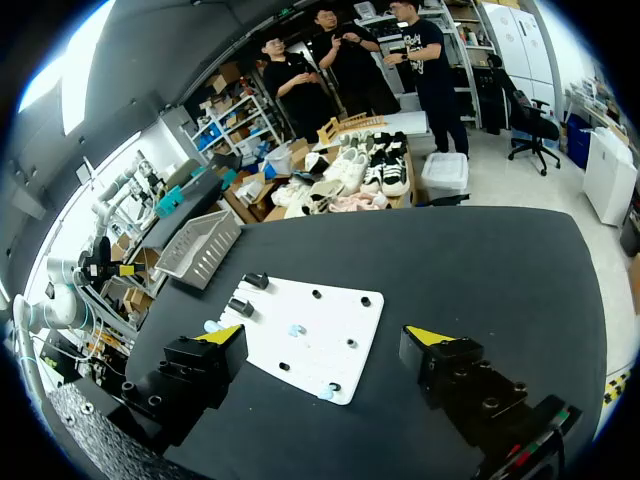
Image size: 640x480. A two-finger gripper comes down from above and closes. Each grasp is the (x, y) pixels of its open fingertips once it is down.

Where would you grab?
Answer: [[233, 322], [256, 298]]

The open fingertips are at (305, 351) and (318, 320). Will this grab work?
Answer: No

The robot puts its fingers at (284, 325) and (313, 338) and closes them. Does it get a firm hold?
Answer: Yes

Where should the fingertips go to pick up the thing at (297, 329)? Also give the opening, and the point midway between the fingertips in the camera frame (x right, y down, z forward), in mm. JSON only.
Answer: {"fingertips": [[293, 342], [303, 320]], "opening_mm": 38, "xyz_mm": [-38, 117, 290]}

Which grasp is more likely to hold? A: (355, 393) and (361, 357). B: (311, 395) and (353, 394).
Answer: B

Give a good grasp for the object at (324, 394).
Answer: [[328, 408], [335, 375]]

